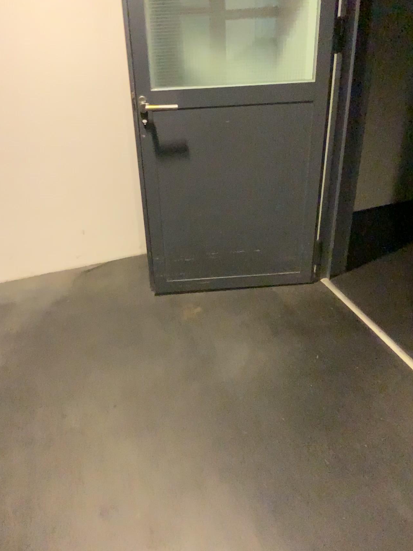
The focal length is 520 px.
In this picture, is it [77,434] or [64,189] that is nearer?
[77,434]

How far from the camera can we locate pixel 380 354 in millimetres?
2291

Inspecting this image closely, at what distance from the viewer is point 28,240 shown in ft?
9.48

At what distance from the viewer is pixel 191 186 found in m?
2.45

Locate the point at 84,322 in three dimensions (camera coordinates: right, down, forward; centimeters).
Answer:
(-61, 24, 258)

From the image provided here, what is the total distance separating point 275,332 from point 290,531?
993 millimetres

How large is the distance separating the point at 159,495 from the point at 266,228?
54.5 inches

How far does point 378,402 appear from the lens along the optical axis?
204 cm

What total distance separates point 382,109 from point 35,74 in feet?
6.91

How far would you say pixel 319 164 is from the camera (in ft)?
8.06

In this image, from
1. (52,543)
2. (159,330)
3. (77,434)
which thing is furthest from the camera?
(159,330)

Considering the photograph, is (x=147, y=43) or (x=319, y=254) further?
(x=319, y=254)

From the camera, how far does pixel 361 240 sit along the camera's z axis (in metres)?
3.20

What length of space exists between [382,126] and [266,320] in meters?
1.67

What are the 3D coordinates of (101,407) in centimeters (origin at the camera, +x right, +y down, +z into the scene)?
(-42, 53, 208)

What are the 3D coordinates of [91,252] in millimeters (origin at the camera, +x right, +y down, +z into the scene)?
(-681, -137, 3050)

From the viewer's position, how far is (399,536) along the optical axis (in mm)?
1583

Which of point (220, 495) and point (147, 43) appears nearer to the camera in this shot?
point (220, 495)

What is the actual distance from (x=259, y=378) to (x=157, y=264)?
830mm

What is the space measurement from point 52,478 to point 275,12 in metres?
1.99

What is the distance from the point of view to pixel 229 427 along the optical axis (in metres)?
1.97

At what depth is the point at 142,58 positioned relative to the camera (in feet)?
7.07

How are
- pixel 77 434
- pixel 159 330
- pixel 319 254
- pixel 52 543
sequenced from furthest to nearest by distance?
pixel 319 254 > pixel 159 330 > pixel 77 434 > pixel 52 543
